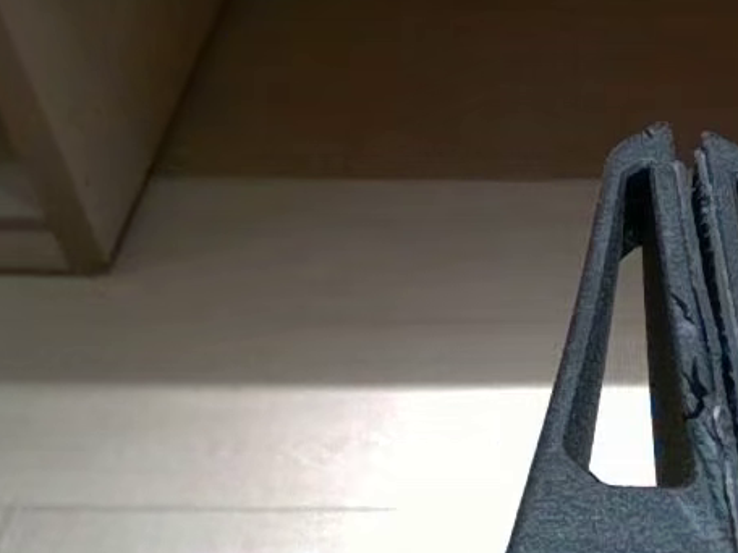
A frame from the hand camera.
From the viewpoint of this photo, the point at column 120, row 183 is 1091 millimeters away.
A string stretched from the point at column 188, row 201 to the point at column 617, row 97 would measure 473 millimeters.
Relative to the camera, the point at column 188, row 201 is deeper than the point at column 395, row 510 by 265 millimeters.
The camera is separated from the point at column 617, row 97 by 1155 millimeters.
